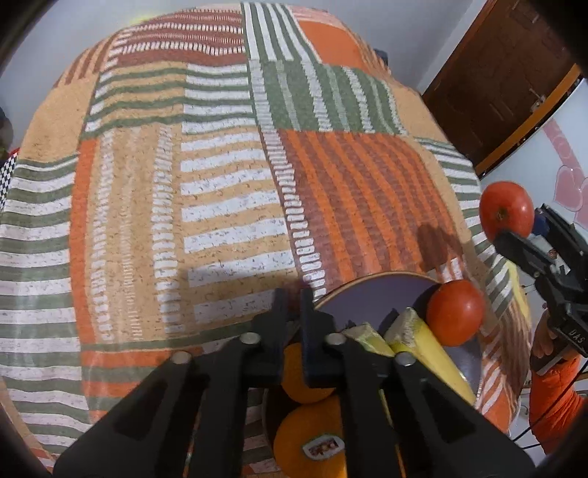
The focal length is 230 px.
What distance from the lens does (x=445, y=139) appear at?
1.043 feet

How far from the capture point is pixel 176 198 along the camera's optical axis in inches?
6.06

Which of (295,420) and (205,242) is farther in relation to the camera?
(205,242)

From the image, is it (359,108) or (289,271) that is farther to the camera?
(359,108)

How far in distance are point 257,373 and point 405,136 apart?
1.074ft

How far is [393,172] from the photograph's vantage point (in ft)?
0.716

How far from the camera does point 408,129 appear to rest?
0.949 ft

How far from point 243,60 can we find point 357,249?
0.271 meters

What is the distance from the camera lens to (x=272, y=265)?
153 mm

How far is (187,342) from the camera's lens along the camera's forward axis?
0.119 metres

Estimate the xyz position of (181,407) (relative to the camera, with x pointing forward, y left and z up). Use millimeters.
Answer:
(47, 34, -50)

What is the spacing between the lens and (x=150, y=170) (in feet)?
0.502

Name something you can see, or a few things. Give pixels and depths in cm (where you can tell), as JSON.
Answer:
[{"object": "wooden door", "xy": [495, 77]}, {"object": "round plate", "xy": [374, 290], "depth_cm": 15.2}]

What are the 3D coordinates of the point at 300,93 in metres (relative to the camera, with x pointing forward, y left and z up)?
(0.235, -0.007, 0.174)

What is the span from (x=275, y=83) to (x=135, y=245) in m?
0.235

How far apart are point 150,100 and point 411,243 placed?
0.296 meters

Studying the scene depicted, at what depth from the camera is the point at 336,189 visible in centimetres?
19.5

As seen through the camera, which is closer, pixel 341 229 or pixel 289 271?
pixel 289 271
